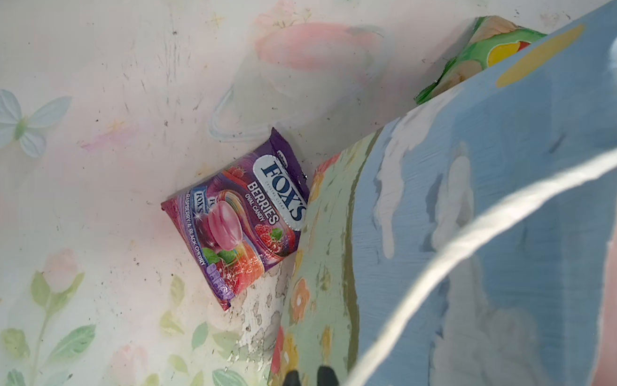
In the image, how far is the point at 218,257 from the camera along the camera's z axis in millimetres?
334

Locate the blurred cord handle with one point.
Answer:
[478,224]

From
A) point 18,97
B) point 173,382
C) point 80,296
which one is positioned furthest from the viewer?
point 18,97

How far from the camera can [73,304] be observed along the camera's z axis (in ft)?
1.16

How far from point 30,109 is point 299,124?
0.36 metres

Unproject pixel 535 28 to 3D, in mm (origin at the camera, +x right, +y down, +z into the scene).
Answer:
(322, -217, 446)

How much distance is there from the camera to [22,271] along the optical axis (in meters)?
0.36

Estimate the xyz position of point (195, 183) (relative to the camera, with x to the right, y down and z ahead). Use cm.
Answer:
(-14.0, -1.1, 39.0)

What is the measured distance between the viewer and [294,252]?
1.201ft

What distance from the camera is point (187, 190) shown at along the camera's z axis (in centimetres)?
38.8

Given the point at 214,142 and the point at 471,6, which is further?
the point at 471,6

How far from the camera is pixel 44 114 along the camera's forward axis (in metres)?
0.42

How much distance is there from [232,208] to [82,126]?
24.4 centimetres

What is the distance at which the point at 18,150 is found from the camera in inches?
15.95

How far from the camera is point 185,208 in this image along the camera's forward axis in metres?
0.35

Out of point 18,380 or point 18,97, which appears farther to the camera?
point 18,97

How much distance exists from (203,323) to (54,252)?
197 mm

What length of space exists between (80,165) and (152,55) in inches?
6.67
